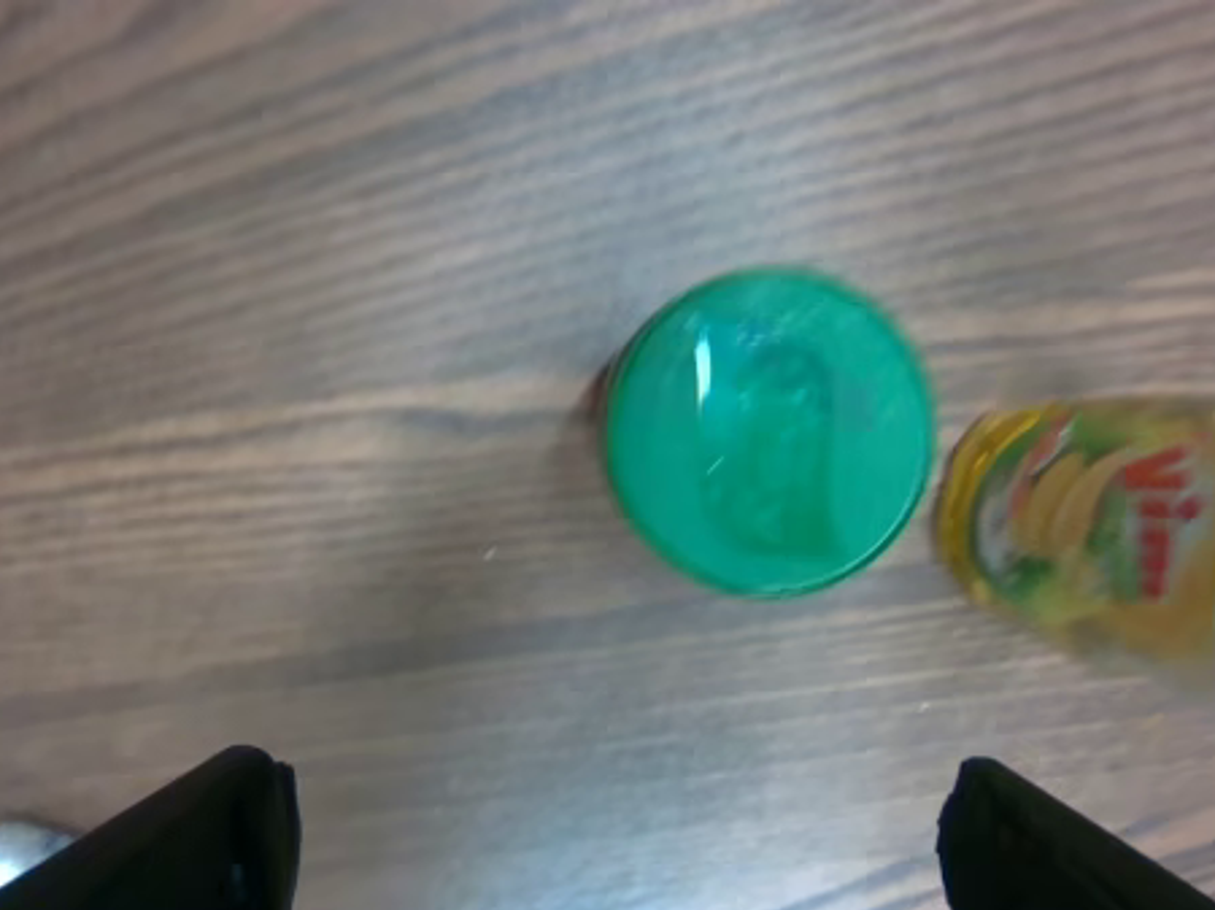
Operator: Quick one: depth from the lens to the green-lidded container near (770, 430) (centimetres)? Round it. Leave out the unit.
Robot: 17
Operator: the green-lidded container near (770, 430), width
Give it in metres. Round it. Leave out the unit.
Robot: 0.06
